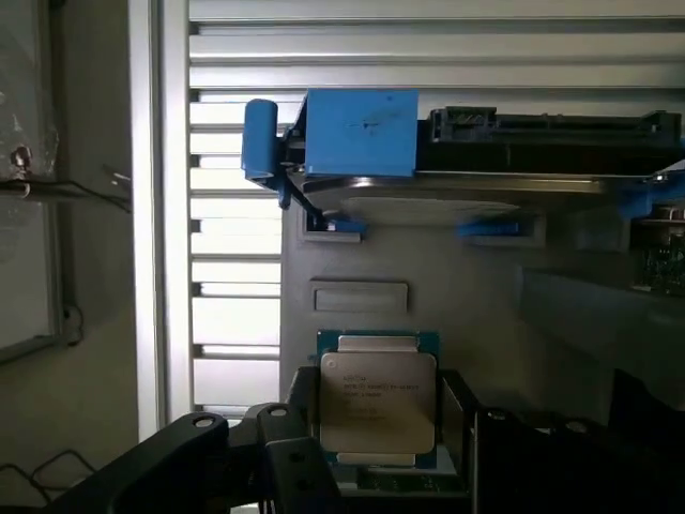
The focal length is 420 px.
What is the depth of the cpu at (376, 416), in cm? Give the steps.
Physical size ≈ 4.3 cm
Endpoints: (376, 465), (378, 335)
Apparent size = √((378 − 376)² + (465 − 335)²) = 130 px
Depth = focal length × physical size / apparent size = 420 × 4.3 / 130 = 13.9 cm
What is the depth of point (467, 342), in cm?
25.4
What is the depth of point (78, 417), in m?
1.149
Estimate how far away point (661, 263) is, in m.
0.213
